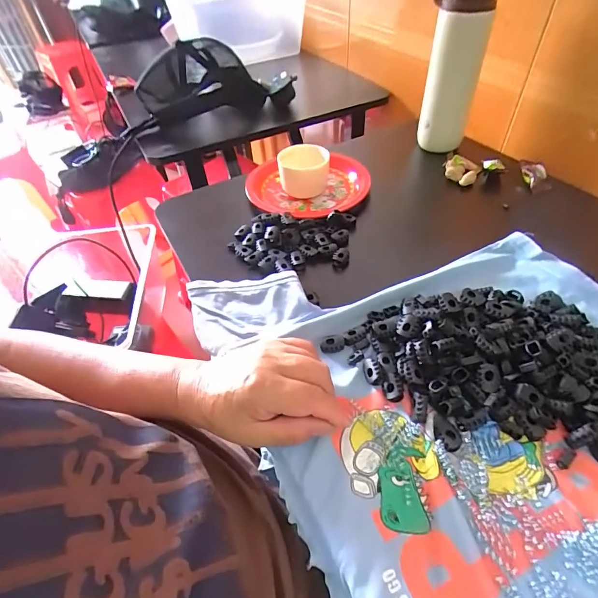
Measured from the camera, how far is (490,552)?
0.754ft

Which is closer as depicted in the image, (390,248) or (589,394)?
(589,394)

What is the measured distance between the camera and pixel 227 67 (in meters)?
0.792

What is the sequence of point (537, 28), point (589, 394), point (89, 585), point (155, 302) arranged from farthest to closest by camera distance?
point (155, 302) > point (537, 28) > point (589, 394) > point (89, 585)

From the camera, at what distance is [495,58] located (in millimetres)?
519

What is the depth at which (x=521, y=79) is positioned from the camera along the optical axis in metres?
0.537

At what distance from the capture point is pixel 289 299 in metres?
0.376

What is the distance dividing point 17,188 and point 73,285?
3.586ft

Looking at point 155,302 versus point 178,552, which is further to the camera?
point 155,302

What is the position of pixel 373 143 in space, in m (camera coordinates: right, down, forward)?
(0.127, -0.268, 0.645)

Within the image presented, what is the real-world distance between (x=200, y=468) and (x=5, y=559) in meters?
0.117

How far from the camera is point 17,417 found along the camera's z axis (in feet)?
0.588

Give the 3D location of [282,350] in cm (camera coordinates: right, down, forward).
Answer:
(-1.2, 4.0, 28.7)

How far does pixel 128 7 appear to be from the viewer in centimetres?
152.2

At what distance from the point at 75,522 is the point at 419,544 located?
0.197 metres

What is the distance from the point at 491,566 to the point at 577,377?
157 millimetres

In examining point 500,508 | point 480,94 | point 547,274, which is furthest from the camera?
point 480,94

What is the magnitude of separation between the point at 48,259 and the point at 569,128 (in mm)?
947

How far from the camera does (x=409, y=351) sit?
12.37 inches

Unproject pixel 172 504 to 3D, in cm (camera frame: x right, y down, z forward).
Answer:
(-7.5, 12.2, 22.3)

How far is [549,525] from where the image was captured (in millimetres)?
239

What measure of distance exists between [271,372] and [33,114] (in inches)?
105.55

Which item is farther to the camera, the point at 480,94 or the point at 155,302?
the point at 155,302
